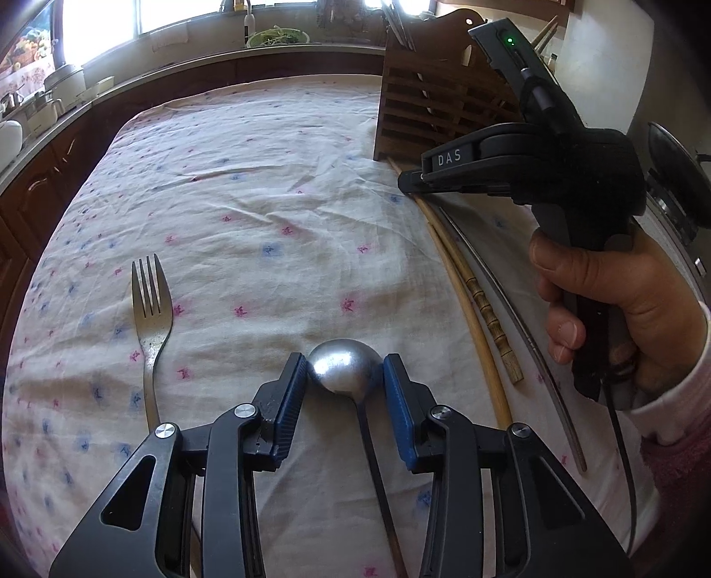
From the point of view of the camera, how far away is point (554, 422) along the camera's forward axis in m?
0.112

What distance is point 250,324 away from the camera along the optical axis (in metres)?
0.137

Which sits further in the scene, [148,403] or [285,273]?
[285,273]

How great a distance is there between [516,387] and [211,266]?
0.637 feet

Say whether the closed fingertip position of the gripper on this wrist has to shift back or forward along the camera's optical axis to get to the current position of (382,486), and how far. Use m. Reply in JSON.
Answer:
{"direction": "back", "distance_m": 0.035}

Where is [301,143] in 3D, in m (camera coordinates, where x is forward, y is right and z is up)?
(0.256, -0.042, 0.155)

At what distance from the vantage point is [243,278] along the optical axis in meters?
0.153

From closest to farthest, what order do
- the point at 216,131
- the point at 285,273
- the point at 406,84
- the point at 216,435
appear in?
the point at 216,435 → the point at 285,273 → the point at 406,84 → the point at 216,131

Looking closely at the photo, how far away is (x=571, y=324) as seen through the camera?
0.101 m

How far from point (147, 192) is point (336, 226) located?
189 millimetres

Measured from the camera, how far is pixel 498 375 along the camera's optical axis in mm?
127

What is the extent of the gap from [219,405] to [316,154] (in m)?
0.229

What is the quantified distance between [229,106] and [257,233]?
33.1cm

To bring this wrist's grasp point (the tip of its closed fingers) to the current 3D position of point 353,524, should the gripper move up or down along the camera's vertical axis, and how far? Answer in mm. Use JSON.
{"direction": "down", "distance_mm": 64}

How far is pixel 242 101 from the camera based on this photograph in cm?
35.1

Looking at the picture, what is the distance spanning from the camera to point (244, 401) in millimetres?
113

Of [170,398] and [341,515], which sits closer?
[341,515]

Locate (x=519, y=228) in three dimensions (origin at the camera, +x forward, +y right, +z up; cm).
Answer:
(20.8, 16.2, 5.8)

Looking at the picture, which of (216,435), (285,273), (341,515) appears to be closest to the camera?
(216,435)

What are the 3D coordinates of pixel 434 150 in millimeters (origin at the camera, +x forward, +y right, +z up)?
(120, 47, 72)

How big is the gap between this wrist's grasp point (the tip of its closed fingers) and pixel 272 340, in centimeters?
3.6

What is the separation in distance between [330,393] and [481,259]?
0.139m

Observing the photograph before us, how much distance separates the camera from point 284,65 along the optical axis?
2.721ft

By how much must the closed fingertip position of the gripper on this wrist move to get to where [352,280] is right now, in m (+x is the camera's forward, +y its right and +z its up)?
(0.027, 0.006, 0.041)

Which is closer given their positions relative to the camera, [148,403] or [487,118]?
[148,403]

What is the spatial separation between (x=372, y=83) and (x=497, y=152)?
1.516ft

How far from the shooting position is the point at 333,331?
0.455ft
